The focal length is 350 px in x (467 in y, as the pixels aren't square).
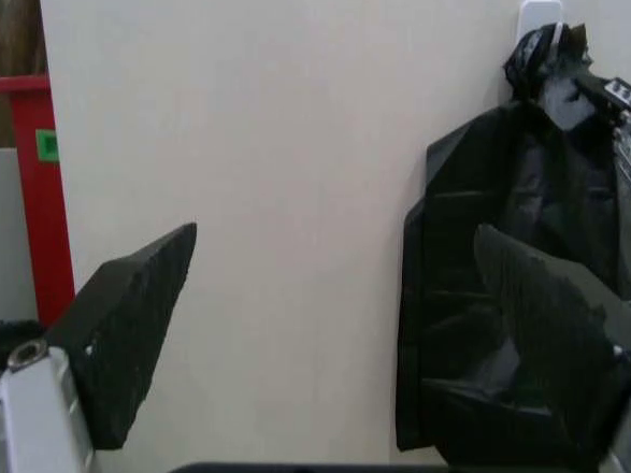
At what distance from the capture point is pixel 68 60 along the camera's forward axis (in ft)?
1.35

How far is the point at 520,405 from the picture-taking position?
0.44m

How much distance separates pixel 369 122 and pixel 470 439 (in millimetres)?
345

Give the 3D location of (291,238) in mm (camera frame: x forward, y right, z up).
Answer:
(464, -32, -2)

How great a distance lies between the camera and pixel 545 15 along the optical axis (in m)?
0.42

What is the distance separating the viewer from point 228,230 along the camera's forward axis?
459 millimetres

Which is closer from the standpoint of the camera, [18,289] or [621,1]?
[621,1]

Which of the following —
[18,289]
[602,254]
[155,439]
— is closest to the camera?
[602,254]

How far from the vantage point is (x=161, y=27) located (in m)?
0.41

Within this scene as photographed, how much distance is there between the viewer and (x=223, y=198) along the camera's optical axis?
17.73 inches

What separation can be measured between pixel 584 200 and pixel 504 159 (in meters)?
0.09

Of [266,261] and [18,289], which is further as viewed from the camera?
[18,289]

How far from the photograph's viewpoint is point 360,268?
0.47 metres

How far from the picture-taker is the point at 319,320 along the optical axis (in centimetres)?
48.6

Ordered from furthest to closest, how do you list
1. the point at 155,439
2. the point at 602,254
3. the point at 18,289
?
the point at 18,289, the point at 155,439, the point at 602,254

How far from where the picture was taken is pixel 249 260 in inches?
18.39

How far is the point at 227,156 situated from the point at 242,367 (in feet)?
0.73

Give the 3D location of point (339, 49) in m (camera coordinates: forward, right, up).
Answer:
(0.425, 0.029, 0.170)

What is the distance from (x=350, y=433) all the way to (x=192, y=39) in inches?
18.06

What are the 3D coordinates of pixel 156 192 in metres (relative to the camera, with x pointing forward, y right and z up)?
(0.444, -0.205, 0.042)

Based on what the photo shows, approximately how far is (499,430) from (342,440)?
0.21 metres

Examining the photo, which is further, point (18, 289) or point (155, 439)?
point (18, 289)

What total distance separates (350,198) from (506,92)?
21.9 centimetres
